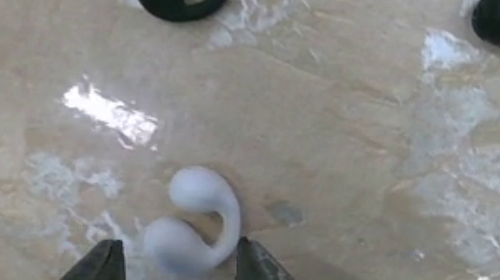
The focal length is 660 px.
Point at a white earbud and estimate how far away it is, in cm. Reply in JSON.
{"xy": [198, 190], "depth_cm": 16.9}
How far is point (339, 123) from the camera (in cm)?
16.3
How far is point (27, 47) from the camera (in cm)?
18.2
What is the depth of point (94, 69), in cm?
17.8
